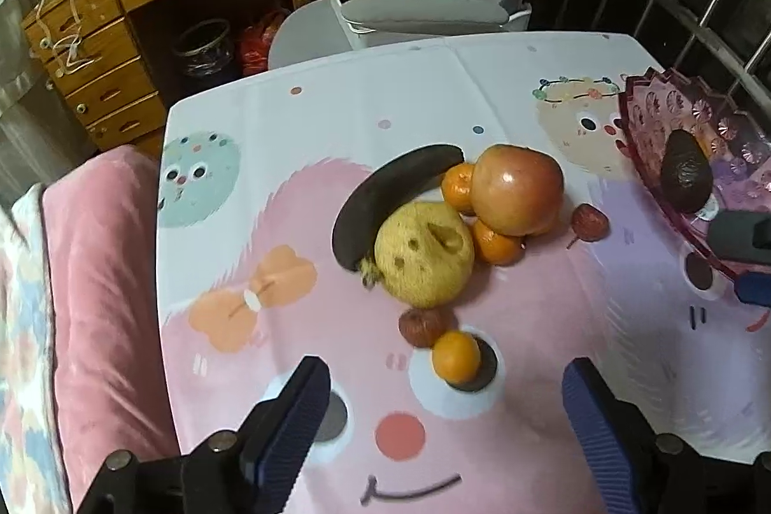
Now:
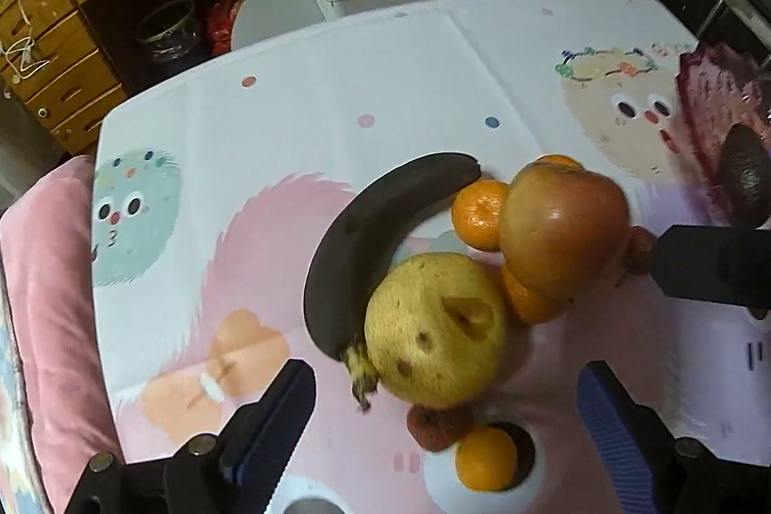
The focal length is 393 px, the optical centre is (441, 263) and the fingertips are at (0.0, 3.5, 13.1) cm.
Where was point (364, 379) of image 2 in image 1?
[371, 273]
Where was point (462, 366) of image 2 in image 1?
[438, 265]
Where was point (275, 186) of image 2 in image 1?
[315, 164]
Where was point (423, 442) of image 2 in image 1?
[408, 335]
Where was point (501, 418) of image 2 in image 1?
[470, 332]
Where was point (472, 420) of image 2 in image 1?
[447, 324]
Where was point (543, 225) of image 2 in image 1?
[499, 184]
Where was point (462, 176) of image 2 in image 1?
[450, 159]
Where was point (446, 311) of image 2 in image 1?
[430, 232]
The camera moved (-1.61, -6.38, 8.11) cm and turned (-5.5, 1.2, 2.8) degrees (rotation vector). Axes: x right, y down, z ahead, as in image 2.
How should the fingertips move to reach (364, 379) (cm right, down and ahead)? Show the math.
Same point in image 1: (371, 273)
Lens distortion: small
With the camera's turn undone = (371, 273) rotated by (5.5, -1.2, -2.8) degrees = (362, 239)
Disparity in y = 239 − 379 = -140 px
Pixels from centre = 239 − 263 = -24 px
Depth = (focal length × move down − pixels from centre × move ahead) ÷ disparity = (393 × (-6.38) − (-24) × 8.11) ÷ (-140) = (-2507.34 − (-194.64)) ÷ (-140) = -2312.7 ÷ (-140) = 16.5 cm
Right of the camera ≈ -3.4 cm
Down from the camera ≈ 5.1 cm
Offset = (right, down, depth) − fingertips = (-3.4, 5.1, 16.5) − (0.0, 3.5, 13.1) = (-3.4, 1.6, 3.4) cm
Between the fingers? no
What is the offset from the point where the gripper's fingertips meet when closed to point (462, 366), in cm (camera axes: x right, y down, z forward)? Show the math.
Same point in image 1: (438, 265)
Lens distortion: small
With the camera's turn undone = (438, 265) rotated by (5.5, -1.2, -2.8) degrees = (429, 228)
Disparity in y = 228 − 366 = -138 px
Pixels from centre = 228 − 263 = -35 px
Depth = (focal length × move down − pixels from centre × move ahead) ÷ disparity = (393 × (-6.38) − (-35) × 8.11) ÷ (-138) = (-2507.34 − (-283.85)) ÷ (-138) = -2223.49 ÷ (-138) = 16.1 cm
Right of the camera ≈ 0.9 cm
Down from the camera ≈ 4.4 cm
Offset = (right, down, depth) − fingertips = (0.9, 4.4, 16.1) − (0.0, 3.5, 13.1) = (0.9, 0.9, 3.0) cm
Between the fingers? no
